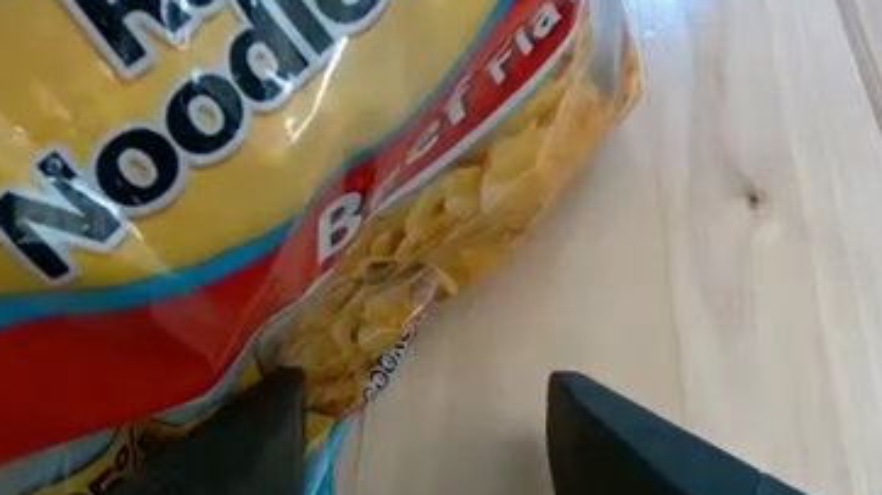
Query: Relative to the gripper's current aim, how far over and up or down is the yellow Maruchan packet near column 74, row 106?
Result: 3.3 centimeters left; 4.5 centimeters up
